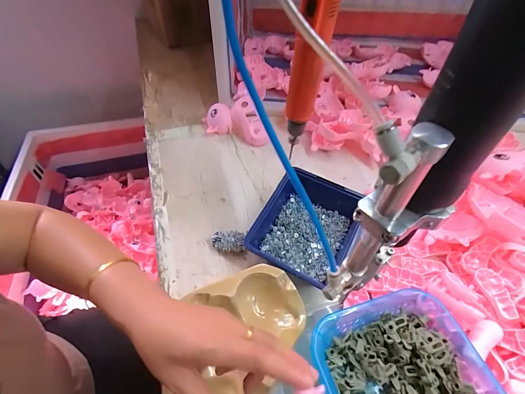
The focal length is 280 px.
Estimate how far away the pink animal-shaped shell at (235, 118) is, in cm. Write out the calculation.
Edge pixels: (202, 121), (261, 121)
Actual size: about 13.4 cm
Apparent size = 261 - 202 = 59 px
Distance from the camera = focal length * actual size / apparent size = 280 * 13.4 / 59 = 63.6 cm
